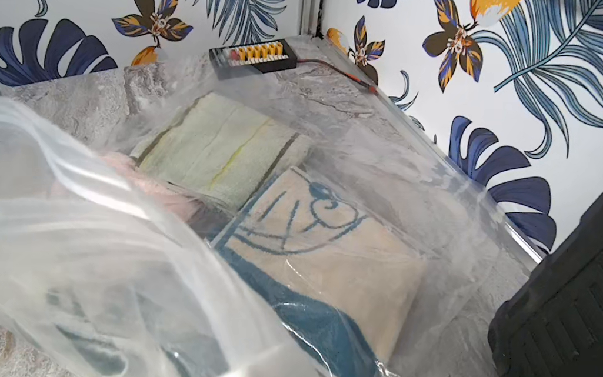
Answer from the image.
Check whether the distance from the camera to the spot at (169, 165) exceeds 8 inches.
=> Yes.
What distance is the spot at (546, 144) from the camera at? Roughly is fine.
=> Approx. 19 inches.
the spot at (350, 82) further from lens than the spot at (266, 222)
=> Yes.
Find which of the spot at (393, 9) and the spot at (443, 307) lies farther from the camera.
=> The spot at (393, 9).
How far does the spot at (185, 113) lie from the point of view of this shot? Roughly is fine.
=> Approx. 24 inches.
How far is the spot at (546, 144) located from the spot at (443, 307)? Roughly is fine.
=> Approx. 9 inches.
